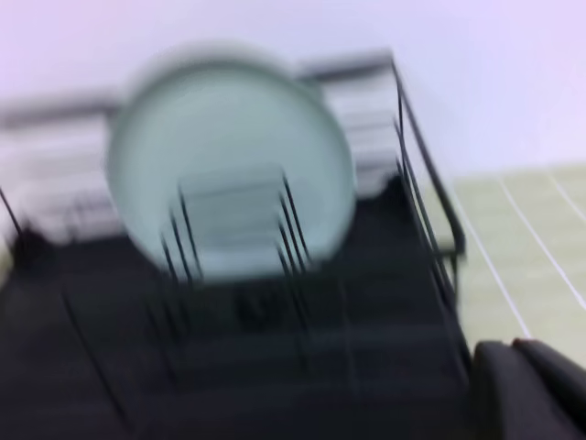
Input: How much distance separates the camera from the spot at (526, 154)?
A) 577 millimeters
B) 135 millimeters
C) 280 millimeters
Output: A
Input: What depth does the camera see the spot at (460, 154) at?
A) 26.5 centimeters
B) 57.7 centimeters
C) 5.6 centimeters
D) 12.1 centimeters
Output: B
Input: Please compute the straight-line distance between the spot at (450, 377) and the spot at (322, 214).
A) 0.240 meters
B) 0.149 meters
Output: B
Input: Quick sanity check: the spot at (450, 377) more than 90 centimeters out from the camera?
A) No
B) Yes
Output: A
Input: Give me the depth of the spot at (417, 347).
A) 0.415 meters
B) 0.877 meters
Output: A
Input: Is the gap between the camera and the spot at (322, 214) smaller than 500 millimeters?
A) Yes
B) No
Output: A
